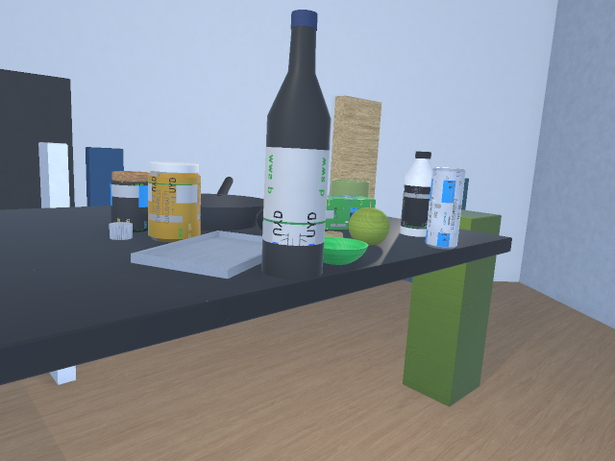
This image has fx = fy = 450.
Which sits in front relative to the camera, the spot at pixel column 249, row 212 or the spot at pixel column 609, row 364?

The spot at pixel column 249, row 212.

distance camera the jar near column 174, row 201

66.9 cm.

From the camera, how far is the spot at pixel column 202, row 217?

78.0 cm.

Please give distance of the spot at pixel column 308, row 41 from the can near column 445, row 207.

36.7 cm.

Farther one, the can near column 445, row 207 or the bottle near column 297, row 163?

The can.

Could you estimate how far the spot at pixel column 56, row 181 is from the camera?

174.5 cm.

